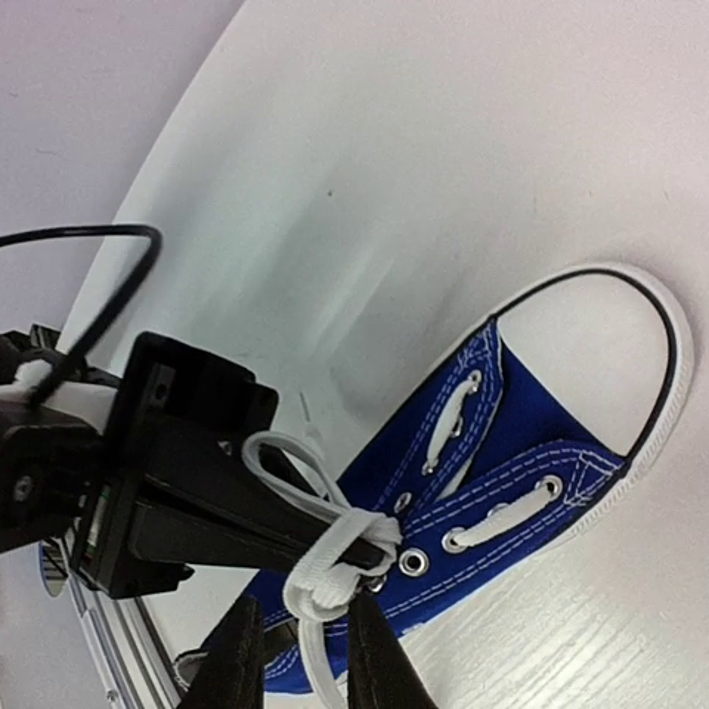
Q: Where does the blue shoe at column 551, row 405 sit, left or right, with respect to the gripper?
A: right
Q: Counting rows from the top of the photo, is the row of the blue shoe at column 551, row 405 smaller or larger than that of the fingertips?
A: smaller
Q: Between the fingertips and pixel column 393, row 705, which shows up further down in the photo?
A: pixel column 393, row 705
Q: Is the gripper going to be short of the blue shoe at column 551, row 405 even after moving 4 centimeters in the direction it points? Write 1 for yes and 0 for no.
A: 1
